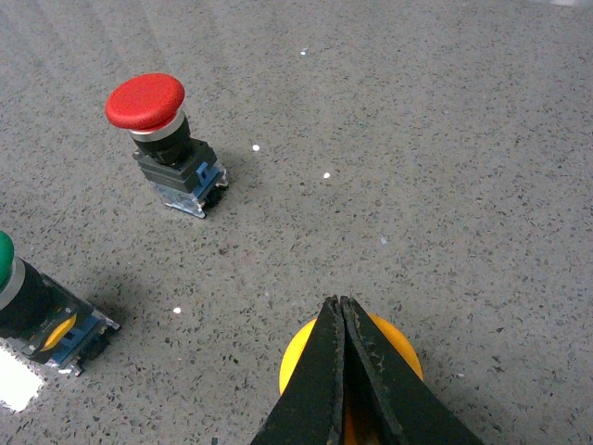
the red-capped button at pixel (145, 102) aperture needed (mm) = 37
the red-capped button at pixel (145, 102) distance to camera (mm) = 176
